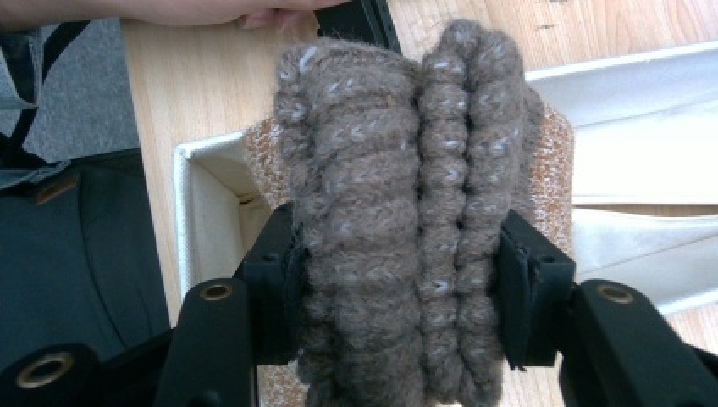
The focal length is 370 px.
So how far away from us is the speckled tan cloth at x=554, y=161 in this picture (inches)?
5in from the camera.

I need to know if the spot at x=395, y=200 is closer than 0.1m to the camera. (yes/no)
yes

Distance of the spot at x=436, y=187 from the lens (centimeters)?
It's roughly 8cm from the lens.

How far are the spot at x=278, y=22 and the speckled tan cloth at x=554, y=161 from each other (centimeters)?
It's about 18cm.

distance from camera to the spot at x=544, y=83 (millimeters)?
It's roughly 163mm from the lens.

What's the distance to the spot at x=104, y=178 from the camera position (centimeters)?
It's roughly 34cm from the lens.

